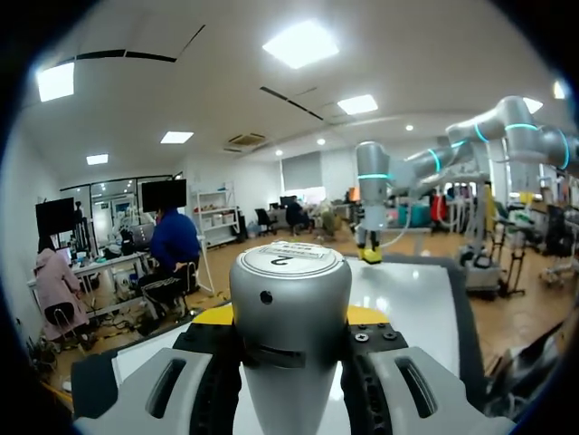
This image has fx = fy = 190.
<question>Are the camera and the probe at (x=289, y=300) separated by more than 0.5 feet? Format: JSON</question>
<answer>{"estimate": false}</answer>
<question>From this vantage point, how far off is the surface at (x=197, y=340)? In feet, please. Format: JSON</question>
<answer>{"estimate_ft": 0.2}</answer>
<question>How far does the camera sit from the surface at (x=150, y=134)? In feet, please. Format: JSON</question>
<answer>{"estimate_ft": 8.5}</answer>
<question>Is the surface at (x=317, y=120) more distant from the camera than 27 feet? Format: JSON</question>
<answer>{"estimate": false}</answer>
